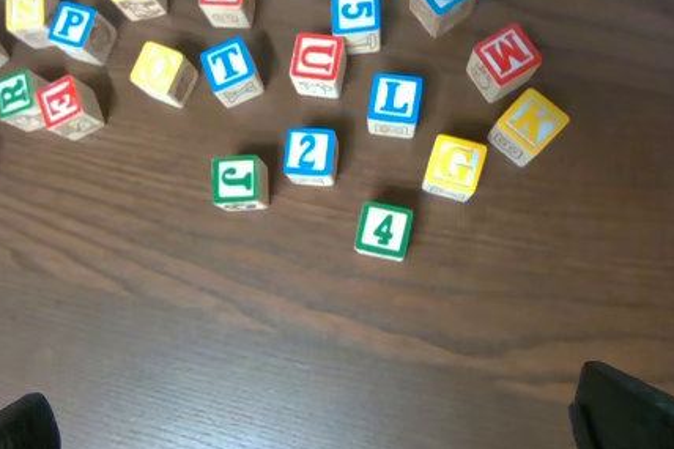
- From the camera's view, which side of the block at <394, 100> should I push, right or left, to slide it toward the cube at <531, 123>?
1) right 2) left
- 2
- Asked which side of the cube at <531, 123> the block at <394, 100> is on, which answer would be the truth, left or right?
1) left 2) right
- 1
